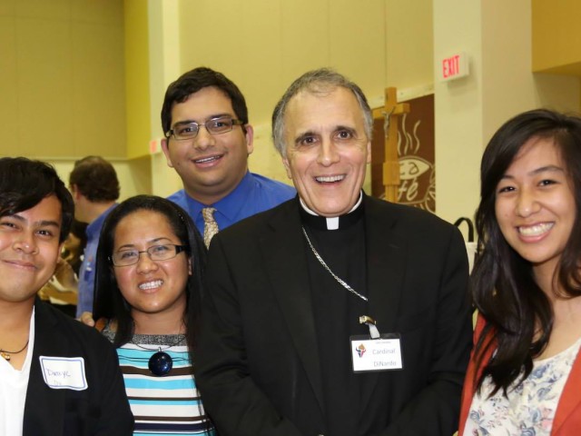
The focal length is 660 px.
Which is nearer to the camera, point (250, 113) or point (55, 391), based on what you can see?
point (55, 391)

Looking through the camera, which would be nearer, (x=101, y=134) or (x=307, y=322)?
(x=307, y=322)

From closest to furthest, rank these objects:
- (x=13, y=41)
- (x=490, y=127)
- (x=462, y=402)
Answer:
(x=462, y=402) < (x=490, y=127) < (x=13, y=41)

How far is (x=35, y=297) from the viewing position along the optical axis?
2219 mm

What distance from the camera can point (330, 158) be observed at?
6.66 feet

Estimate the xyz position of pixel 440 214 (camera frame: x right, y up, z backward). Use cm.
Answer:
(127, 3, -557)

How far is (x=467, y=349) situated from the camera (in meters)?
2.03

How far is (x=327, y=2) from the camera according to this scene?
7.59m

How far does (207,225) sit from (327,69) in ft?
3.57

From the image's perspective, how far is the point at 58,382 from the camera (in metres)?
2.04

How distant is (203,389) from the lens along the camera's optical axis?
2004mm

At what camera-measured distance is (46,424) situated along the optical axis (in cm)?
197

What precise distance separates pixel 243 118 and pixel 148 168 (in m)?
9.77

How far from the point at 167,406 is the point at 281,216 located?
80 centimetres

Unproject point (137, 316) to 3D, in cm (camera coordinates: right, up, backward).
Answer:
(-60, -39, -260)

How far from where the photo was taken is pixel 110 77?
1224 cm

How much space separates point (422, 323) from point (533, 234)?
0.41 meters

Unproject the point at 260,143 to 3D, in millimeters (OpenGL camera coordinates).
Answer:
(-400, 1003, -8938)

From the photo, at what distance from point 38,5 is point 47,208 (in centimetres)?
1082

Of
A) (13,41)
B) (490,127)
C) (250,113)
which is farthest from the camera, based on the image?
(13,41)

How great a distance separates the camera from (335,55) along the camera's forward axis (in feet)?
24.6

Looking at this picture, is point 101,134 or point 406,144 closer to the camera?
point 406,144

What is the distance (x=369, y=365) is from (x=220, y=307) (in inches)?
19.3
